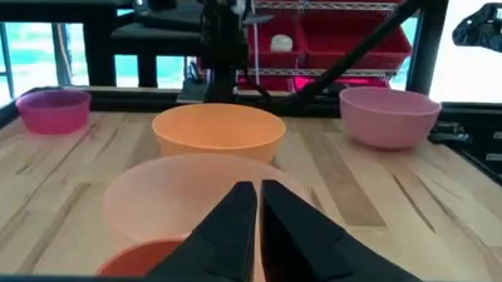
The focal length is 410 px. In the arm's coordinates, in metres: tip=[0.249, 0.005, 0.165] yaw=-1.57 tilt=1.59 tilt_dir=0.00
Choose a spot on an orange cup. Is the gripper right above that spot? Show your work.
Orange cup: at (235, 129)
Going straight down, the gripper lands: below the image
Error right in the image ~ 0.014 m
Error up in the image ~ 0.431 m
Image right, in the arm's axes = (cos(yaw), sin(yaw)) = (cos(-1.57), sin(-1.57)) = (0.001, -1.000)
Image up, in the arm's axes = (-sin(yaw), cos(yaw)) = (1.000, 0.001)
Move = error right * image right + error up * image up = 0.014 * (0.001, -1.000) + 0.431 * (1.000, 0.001) = (0.431, -0.014) m
Goal = tip + move = (0.249, 0.005) + (0.431, -0.014) = (0.680, -0.009) m
Distance to move = sqrt(0.431**2 + (-0.014)**2) = 0.431 m
Lined up (within 0.02 m)? 0.431 >= 0.02, so no
